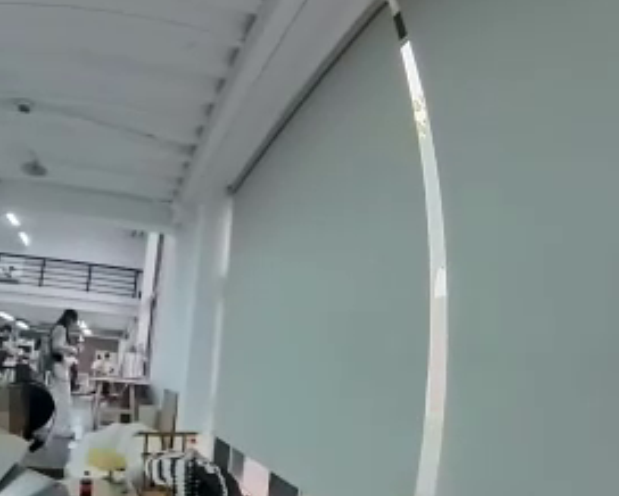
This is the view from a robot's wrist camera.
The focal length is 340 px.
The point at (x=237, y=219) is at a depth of 2.56 meters.
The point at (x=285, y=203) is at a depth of 1.87 meters.
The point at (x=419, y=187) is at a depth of 1.05 meters.
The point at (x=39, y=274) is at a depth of 3.81 meters.
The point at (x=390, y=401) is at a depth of 0.91 meters.
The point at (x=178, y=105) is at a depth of 2.40 meters.
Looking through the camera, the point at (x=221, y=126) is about 2.30 meters away.
